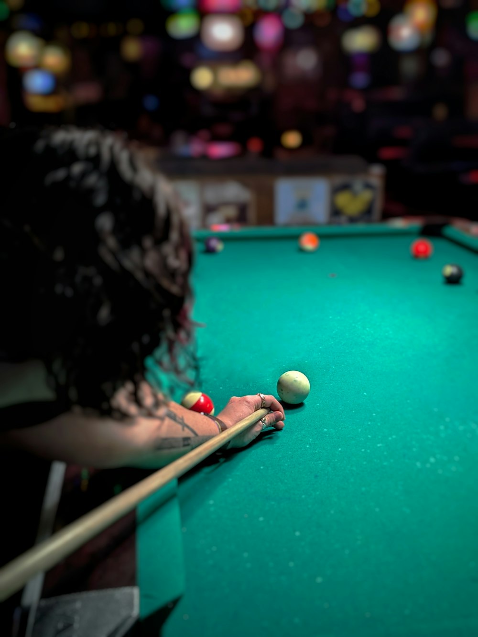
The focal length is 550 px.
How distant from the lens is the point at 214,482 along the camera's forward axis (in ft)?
3.36

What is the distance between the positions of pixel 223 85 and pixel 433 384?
9.68 m

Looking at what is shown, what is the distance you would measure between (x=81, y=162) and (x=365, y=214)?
190 inches

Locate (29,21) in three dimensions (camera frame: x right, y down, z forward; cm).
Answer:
(-328, -465, 859)

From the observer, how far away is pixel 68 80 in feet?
33.1

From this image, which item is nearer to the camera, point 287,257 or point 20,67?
point 287,257

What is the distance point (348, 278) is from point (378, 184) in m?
3.19

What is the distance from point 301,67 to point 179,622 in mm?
10649

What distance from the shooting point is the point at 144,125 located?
984 centimetres

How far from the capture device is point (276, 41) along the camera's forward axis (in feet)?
30.5

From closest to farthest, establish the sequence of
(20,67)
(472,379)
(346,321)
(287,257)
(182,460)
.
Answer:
(182,460) → (472,379) → (346,321) → (287,257) → (20,67)

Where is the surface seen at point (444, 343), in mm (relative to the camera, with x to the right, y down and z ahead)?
(644, 78, 1726)

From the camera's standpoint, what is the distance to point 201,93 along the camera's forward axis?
1011 cm

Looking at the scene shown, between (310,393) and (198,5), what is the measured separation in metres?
7.31

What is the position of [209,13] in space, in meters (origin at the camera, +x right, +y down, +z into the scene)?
(-0.41, -4.14, 7.46)

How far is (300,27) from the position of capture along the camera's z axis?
9789mm

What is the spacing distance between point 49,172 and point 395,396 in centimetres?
95

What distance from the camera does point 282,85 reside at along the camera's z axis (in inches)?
400

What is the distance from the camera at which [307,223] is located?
3.63 metres

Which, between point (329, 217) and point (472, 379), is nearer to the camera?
point (472, 379)

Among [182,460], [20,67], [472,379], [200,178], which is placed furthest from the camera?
[20,67]

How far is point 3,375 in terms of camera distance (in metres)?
0.91
